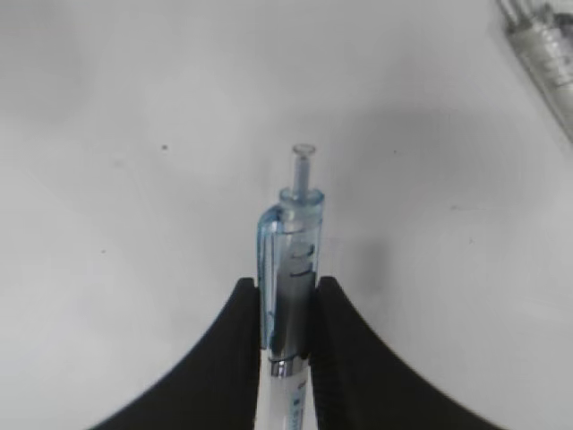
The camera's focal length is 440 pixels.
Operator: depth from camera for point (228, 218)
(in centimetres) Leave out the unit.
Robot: 14.1
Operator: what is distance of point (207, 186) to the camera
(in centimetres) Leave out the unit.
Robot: 13.7
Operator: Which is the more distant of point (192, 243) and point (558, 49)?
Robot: point (192, 243)
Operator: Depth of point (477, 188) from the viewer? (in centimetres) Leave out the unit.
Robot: 13.1
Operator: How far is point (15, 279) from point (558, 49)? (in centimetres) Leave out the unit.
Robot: 18.2
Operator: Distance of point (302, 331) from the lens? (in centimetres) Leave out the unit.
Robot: 11.4
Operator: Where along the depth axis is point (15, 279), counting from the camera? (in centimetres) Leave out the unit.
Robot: 15.8
